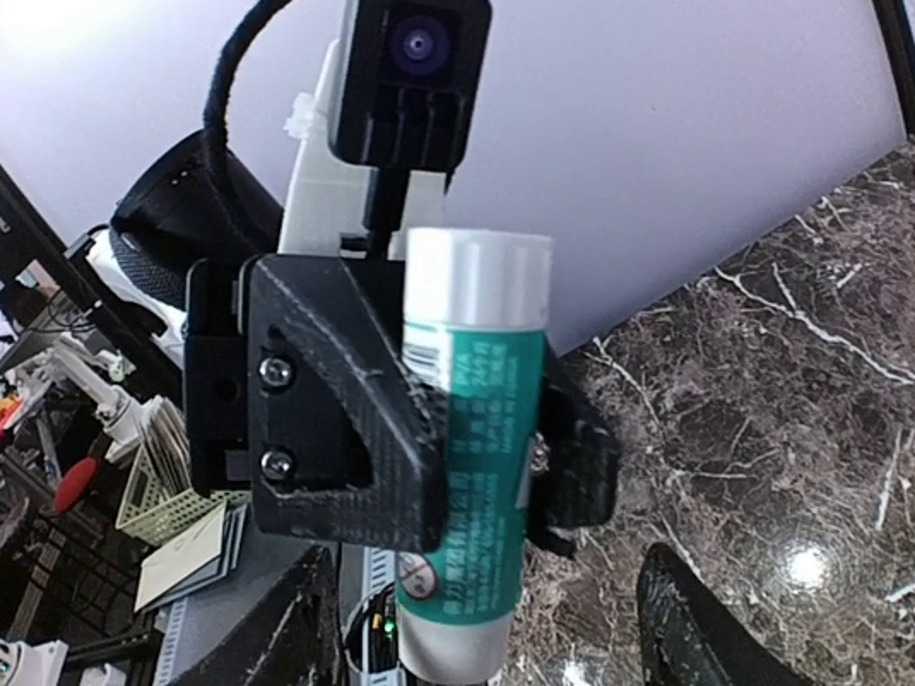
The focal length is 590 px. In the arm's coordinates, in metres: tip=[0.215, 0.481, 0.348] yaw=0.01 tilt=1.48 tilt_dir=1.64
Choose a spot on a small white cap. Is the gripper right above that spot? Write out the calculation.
Small white cap: at (472, 279)
Where the gripper would land: (487, 574)
Gap right in the image ~ 0.021 m (as if seen from straight overhead; perspective puts the point's pixel left of the landing spot)
Gap up in the image ~ 0.020 m
Image right, in the arm's axes = (cos(yaw), sin(yaw)) = (cos(0.01), sin(0.01)) = (1.000, 0.010)
Image up, in the arm's axes = (-sin(yaw), cos(yaw)) = (-0.010, 1.000)
Move = gap right * image right + gap up * image up = 0.021 * (1.000, 0.010) + 0.020 * (-0.010, 1.000) = (0.021, 0.020) m
Target = tip + move = (0.215, 0.481) + (0.021, 0.020) = (0.236, 0.501) m
Length of the move = sqrt(0.021**2 + 0.020**2) = 0.029 m
Lined up (within 0.02 m)? 0.029 >= 0.02, so no
